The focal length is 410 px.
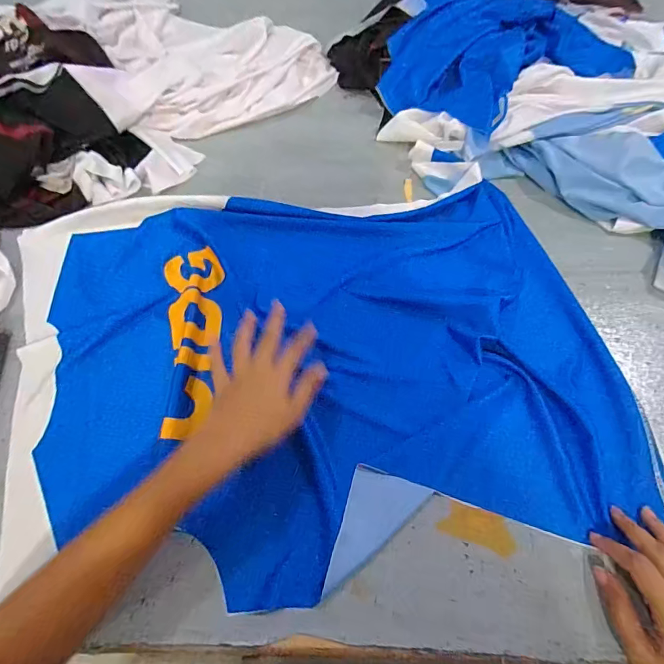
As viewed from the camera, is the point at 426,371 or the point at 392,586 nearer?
the point at 392,586

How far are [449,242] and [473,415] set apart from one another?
22.3cm

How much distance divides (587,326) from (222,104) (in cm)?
60.1

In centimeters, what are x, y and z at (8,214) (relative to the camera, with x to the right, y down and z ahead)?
(-42.8, -15.6, 57.9)

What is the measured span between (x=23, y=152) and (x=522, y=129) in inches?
26.10

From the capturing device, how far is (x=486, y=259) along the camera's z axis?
49.3 cm

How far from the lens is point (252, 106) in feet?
2.18

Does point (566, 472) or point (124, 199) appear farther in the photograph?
point (124, 199)

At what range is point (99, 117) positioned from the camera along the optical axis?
1.997 feet

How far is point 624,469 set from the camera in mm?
372

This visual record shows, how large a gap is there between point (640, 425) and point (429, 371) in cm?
20.8

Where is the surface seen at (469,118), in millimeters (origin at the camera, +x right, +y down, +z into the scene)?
(193, -295, 576)

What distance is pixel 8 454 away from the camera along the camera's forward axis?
0.42 metres

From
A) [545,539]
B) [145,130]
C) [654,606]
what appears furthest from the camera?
[145,130]

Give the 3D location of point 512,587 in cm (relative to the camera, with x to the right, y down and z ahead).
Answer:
(15.4, 21.7, 33.7)

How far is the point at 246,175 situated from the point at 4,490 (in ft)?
1.51

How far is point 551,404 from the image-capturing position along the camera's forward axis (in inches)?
16.05

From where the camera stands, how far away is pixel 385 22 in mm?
665

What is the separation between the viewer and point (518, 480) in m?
0.38

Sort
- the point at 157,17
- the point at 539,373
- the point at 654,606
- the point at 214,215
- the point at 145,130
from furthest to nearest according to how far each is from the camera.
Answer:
the point at 157,17 → the point at 145,130 → the point at 214,215 → the point at 539,373 → the point at 654,606

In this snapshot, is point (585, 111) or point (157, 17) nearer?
point (585, 111)

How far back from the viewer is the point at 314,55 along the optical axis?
2.322ft

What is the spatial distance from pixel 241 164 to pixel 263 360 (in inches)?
13.93
